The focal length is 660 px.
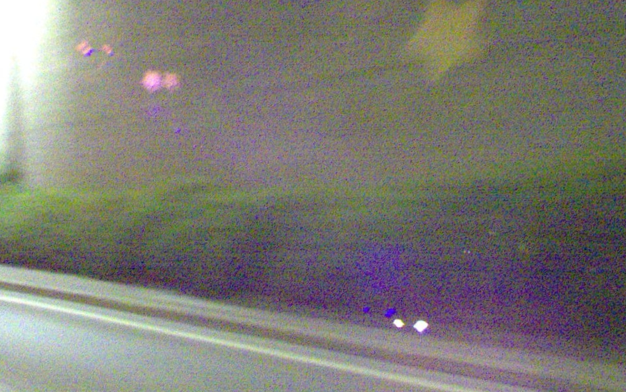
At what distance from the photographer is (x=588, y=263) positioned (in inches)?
204

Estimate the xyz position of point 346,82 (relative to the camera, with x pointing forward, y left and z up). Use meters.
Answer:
(7.74, -0.38, 1.28)

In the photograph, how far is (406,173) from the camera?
639cm

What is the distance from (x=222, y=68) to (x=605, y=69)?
462 centimetres

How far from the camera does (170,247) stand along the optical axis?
781 cm

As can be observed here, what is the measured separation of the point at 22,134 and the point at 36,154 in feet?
1.97

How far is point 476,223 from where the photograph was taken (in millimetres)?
5740

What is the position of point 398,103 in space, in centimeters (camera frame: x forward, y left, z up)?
(740, -92, 100)

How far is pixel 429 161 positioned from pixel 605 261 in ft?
7.69

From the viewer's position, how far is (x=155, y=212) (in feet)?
26.2

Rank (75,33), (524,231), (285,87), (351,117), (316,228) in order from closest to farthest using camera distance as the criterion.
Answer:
1. (524,231)
2. (316,228)
3. (351,117)
4. (285,87)
5. (75,33)

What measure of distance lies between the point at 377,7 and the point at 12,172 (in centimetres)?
759

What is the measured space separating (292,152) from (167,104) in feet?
7.85

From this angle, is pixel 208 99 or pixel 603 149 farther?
pixel 208 99

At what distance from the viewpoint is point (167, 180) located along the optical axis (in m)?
8.32

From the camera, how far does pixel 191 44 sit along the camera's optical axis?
9.13 metres

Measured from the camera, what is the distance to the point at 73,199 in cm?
963

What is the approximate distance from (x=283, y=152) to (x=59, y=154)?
5.02 meters

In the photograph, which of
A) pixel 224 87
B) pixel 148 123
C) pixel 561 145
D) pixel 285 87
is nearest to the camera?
pixel 561 145

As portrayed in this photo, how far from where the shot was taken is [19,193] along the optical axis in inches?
423

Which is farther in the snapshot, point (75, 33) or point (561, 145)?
point (75, 33)

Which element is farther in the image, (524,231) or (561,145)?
(561,145)

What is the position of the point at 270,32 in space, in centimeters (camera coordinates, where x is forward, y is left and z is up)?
(826, 54, 200)
